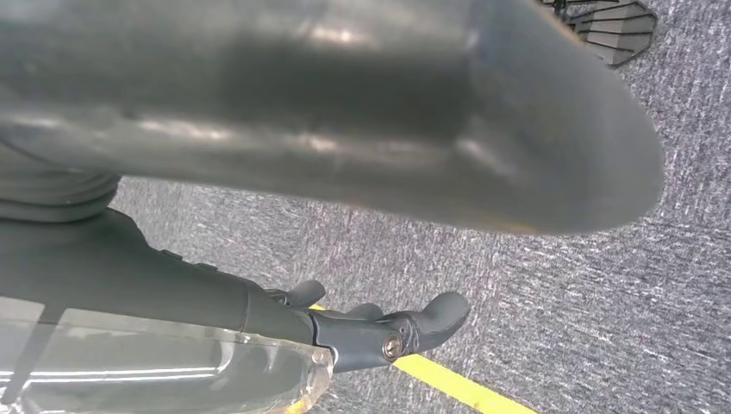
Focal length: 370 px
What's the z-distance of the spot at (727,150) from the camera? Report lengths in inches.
13.8
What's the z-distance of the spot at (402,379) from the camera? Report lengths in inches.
20.9
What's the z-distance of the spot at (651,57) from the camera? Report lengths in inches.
15.3
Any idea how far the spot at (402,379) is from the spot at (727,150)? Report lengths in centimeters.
45.5
